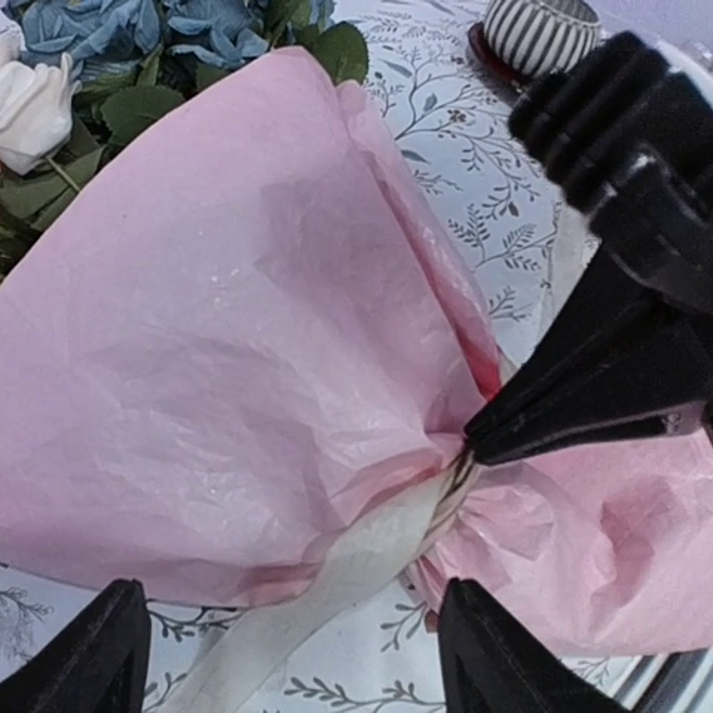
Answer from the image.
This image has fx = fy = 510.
[request] Would the gripper's fingertips need to travel more than 10 cm in a straight line to reach the cream ribbon at (391, 535)? Reply YES or NO.
[reply] NO
[request] With this view, which vertical direction should the gripper go to line up with the bouquet at (164, 340)?
[reply] up
[request] As pictured, is the bouquet at (164, 340) to the right or the left of the gripper fingers?
[reply] left
